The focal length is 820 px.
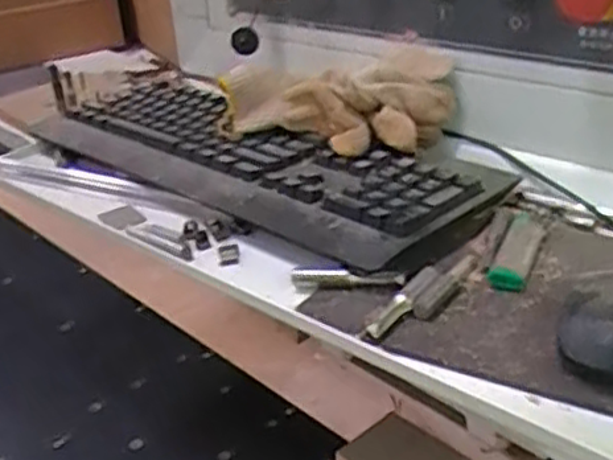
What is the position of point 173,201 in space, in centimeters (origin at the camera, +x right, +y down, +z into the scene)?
(-10.6, -2.3, 65.3)

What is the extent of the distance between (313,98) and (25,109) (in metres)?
0.56

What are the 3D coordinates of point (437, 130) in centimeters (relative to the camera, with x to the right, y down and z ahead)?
(10.3, -7.8, 63.9)

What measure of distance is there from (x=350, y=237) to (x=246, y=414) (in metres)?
0.28

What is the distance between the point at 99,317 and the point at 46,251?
187mm

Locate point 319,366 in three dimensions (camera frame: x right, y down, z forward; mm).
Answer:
(31, 339, 2031)

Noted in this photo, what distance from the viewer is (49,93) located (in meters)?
1.00

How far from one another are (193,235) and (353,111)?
15.7cm

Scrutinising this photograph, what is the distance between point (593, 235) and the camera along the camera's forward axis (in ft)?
1.80

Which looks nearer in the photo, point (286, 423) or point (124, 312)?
point (286, 423)

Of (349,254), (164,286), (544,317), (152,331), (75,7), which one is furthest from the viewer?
(164,286)

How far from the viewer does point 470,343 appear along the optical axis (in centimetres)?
45.8

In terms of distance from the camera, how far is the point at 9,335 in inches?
34.98

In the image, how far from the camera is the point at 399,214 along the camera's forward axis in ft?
1.76

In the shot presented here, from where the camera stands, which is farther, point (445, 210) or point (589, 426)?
point (445, 210)

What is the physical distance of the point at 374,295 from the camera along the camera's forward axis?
0.51 meters

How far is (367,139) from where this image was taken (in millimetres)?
631

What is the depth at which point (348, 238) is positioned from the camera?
1.749ft

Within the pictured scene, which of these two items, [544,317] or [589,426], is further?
[544,317]

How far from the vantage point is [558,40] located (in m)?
0.56

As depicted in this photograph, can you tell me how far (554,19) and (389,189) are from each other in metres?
0.16

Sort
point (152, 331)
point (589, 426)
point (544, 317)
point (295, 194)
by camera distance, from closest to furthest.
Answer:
point (589, 426) < point (544, 317) < point (295, 194) < point (152, 331)

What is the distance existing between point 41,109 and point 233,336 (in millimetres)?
1110
